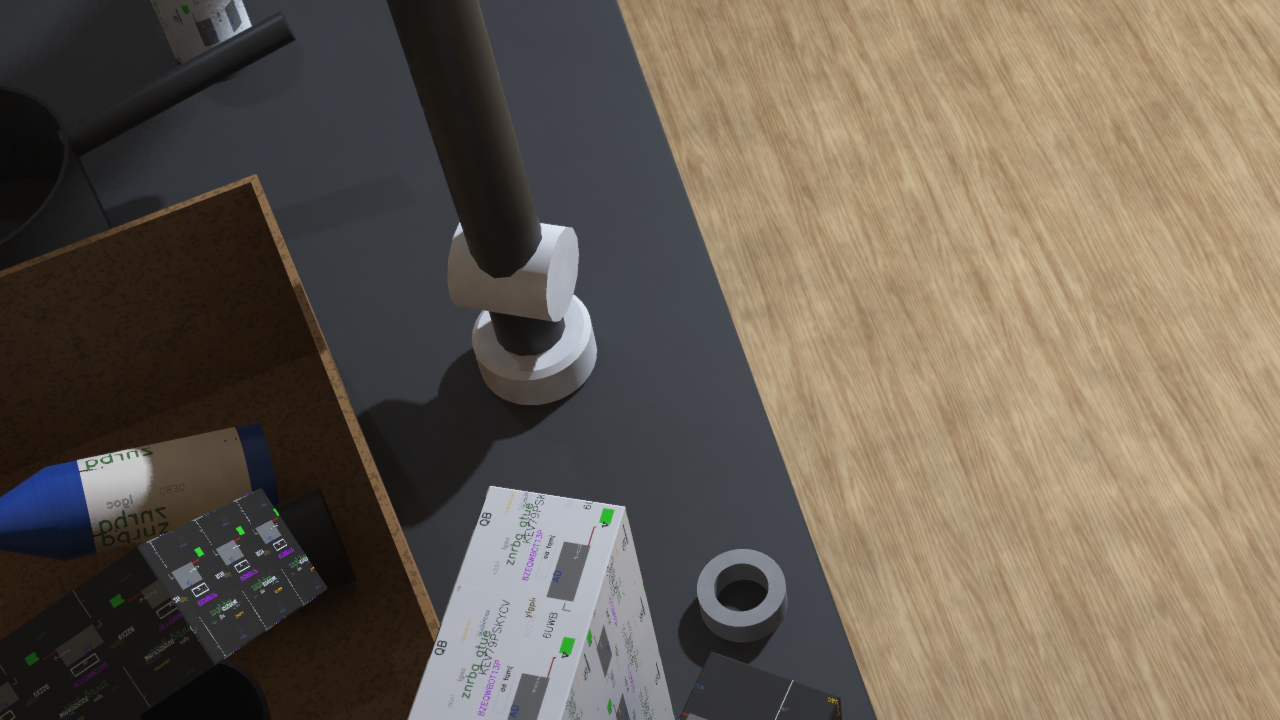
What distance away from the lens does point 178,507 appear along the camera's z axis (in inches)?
44.00

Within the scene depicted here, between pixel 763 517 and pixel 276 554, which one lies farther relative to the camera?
pixel 763 517

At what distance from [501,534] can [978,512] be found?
1.110m

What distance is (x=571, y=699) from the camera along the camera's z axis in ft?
2.542

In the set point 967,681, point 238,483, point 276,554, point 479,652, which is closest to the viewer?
point 479,652

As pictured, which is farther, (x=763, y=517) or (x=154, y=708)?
(x=763, y=517)

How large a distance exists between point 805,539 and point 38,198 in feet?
2.073

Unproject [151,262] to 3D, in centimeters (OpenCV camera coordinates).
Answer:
(-29.6, -5.9, 115.0)

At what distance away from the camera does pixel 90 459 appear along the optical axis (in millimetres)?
1122

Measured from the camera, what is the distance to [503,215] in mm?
1093

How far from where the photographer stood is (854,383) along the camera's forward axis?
1.965 m

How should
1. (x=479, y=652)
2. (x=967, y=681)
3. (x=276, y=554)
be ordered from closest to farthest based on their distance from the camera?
(x=479, y=652) < (x=276, y=554) < (x=967, y=681)

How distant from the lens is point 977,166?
6.963 ft

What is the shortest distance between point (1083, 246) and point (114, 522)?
1.235m

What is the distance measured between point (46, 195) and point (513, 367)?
16.44 inches

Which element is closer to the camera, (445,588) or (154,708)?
(154,708)

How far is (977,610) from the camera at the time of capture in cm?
179.1

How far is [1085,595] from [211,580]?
3.629 ft

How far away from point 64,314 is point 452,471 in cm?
25.5

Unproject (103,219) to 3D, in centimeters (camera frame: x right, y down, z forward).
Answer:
(-37.8, -9.9, 133.7)

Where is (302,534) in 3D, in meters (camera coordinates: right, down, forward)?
(-0.197, 0.102, 1.109)

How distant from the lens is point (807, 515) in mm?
1876

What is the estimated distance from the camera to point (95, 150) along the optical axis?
1411 mm
